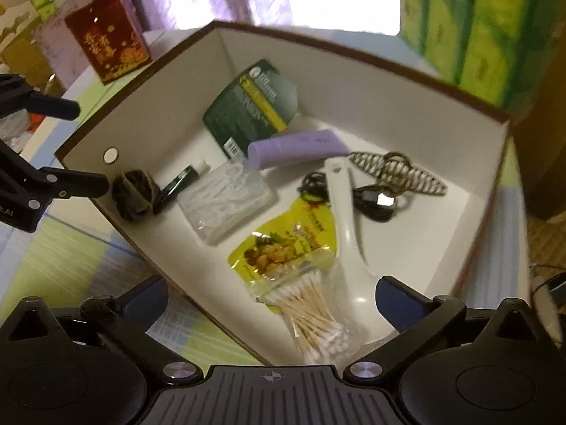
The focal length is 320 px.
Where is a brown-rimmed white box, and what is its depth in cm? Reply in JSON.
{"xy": [481, 213], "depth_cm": 17.6}
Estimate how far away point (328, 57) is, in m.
0.276
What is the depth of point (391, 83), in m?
0.251
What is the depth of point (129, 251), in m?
0.318
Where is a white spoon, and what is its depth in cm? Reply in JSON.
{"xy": [348, 213], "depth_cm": 26.8}
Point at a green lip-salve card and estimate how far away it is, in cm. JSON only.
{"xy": [252, 102], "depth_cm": 32.9}
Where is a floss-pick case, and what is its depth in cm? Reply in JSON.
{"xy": [226, 205], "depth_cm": 29.9}
